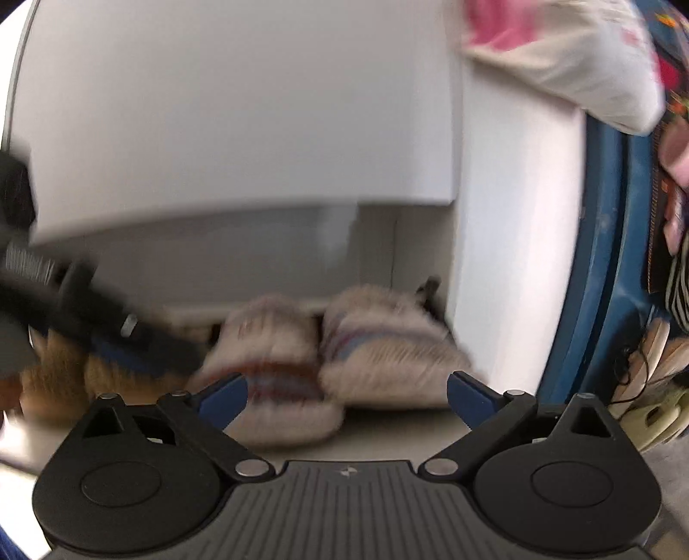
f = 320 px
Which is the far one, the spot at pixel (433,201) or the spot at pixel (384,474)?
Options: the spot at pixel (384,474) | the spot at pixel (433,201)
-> the spot at pixel (433,201)
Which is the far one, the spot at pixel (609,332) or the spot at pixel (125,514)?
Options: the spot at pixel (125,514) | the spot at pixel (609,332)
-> the spot at pixel (609,332)
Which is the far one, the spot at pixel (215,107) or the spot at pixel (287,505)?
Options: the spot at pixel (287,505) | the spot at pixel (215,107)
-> the spot at pixel (215,107)
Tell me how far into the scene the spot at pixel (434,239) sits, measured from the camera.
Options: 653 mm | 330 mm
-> 330 mm
